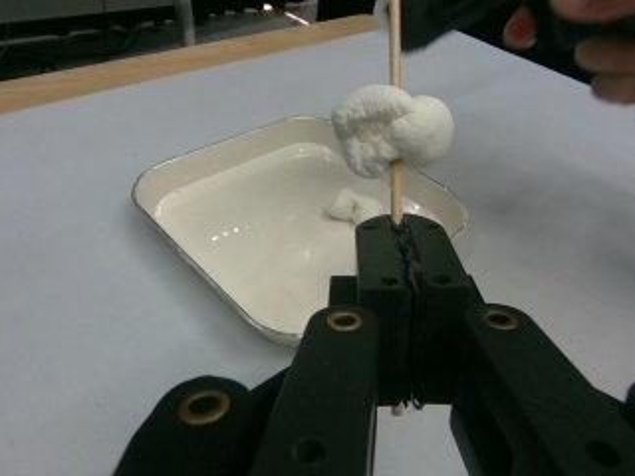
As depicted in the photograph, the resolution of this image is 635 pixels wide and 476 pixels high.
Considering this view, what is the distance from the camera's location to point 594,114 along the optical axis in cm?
40.8

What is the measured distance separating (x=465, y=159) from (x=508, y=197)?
0.162ft

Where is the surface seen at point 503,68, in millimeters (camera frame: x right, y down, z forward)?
(211, -193, 472)

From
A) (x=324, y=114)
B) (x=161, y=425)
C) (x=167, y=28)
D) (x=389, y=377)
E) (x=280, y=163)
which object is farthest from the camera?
(x=167, y=28)

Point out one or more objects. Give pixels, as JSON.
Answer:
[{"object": "wooden skewer", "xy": [393, 60]}]

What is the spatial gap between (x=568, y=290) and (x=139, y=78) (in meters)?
0.402

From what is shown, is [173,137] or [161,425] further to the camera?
[173,137]

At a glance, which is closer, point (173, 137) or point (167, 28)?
point (173, 137)

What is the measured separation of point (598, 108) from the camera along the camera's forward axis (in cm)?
41.9

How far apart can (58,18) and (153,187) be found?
173.7 cm

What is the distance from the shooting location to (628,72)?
0.187 metres

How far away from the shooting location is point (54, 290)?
0.705 feet

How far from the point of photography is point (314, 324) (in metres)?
0.073

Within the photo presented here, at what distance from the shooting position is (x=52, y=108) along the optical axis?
332 mm

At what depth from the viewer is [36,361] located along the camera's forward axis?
0.617ft

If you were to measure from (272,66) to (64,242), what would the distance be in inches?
10.34

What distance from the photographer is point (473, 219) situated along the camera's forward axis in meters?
0.274

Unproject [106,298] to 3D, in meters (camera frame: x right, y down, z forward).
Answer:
(-0.100, 0.029, 0.213)
